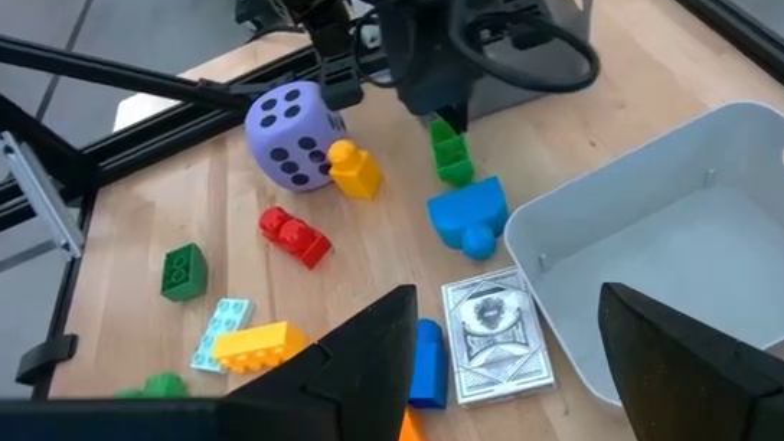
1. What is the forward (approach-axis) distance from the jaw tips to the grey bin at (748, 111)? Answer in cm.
approximately 21.6 centimetres
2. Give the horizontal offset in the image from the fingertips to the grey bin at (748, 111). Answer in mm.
179 millimetres to the right
